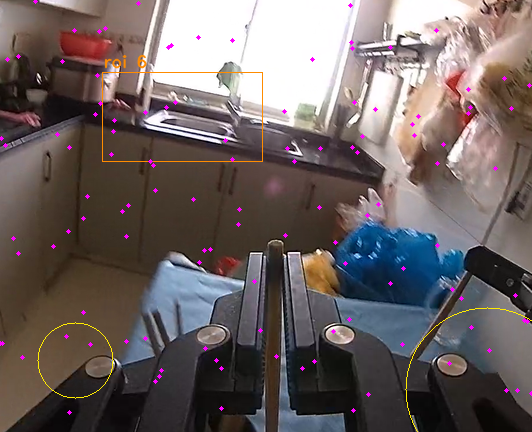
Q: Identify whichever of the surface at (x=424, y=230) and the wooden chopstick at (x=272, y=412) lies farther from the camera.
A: The surface at (x=424, y=230) is more distant.
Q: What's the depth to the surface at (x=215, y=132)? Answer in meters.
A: It's roughly 1.71 m from the lens.
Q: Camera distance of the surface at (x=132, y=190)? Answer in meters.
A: It's about 1.63 m away.
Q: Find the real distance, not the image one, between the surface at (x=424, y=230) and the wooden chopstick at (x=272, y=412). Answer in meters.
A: Around 1.23 m, point to point.
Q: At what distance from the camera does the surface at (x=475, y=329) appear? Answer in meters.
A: I'd estimate 0.84 m.
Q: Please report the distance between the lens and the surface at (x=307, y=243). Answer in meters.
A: Roughly 1.77 m.
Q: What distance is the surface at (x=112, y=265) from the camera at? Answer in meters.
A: 1.79 m.
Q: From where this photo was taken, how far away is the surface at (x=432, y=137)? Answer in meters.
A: 1.07 m.
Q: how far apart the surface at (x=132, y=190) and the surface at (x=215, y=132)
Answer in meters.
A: 0.49 m
